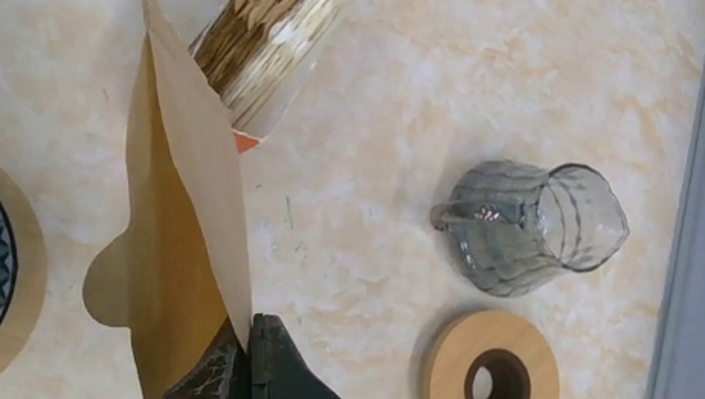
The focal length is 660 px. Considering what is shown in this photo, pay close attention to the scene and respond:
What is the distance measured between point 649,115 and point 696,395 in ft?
0.88

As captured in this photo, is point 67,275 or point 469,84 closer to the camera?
point 67,275

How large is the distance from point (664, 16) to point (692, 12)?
1.58 inches

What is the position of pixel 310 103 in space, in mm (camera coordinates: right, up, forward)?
(-33, 72, 504)

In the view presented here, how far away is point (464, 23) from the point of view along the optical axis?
581 millimetres

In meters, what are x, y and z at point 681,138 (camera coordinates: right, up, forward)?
(0.315, 0.058, 0.682)

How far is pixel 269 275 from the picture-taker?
0.47 m

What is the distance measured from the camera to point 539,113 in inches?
23.80

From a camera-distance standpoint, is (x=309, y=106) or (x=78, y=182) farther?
(x=309, y=106)

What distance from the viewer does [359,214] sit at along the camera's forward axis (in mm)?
511

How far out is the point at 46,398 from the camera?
0.39 metres

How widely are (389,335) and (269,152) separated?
16.7 cm

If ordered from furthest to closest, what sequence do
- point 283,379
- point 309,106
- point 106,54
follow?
point 309,106, point 106,54, point 283,379

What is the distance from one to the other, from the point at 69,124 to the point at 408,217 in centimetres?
26.3

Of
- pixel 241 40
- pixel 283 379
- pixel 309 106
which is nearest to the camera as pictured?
pixel 283 379

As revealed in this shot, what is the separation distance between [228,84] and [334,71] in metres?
0.14

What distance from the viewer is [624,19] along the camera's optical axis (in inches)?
26.37

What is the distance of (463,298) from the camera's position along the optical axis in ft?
1.78

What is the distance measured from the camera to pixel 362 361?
1.623 feet

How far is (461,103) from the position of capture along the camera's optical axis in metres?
0.57

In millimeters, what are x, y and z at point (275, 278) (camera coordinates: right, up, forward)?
(-56, -57, 473)

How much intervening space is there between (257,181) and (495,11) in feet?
0.89

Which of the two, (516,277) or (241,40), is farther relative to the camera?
(516,277)
